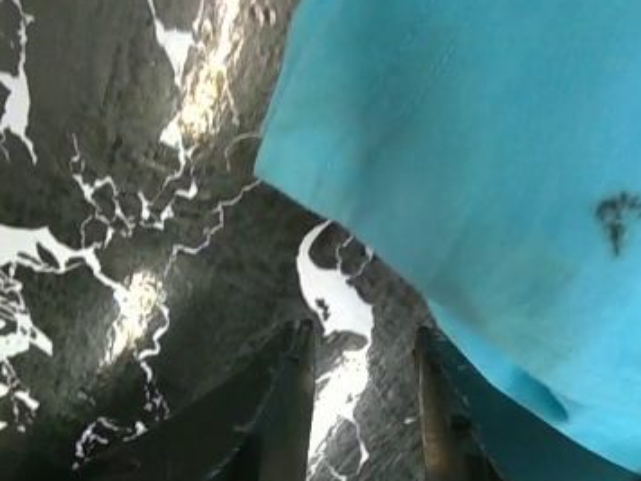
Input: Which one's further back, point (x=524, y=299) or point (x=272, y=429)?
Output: point (x=524, y=299)
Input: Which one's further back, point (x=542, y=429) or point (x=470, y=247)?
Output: point (x=470, y=247)
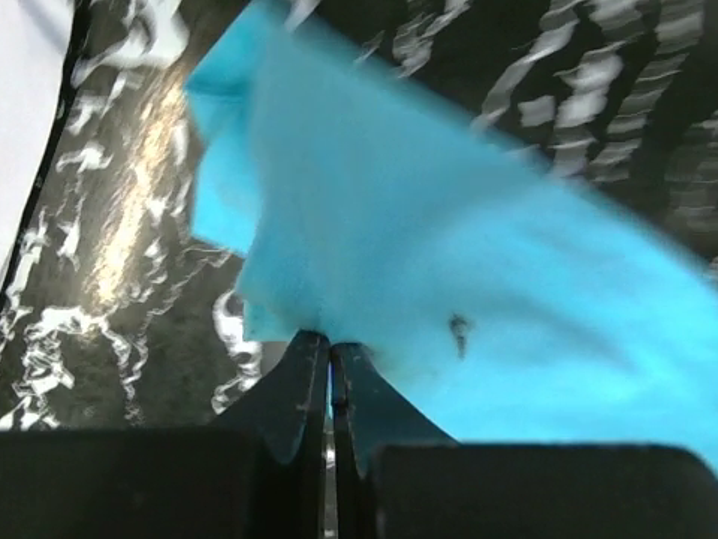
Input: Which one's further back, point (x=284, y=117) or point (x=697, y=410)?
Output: point (x=697, y=410)
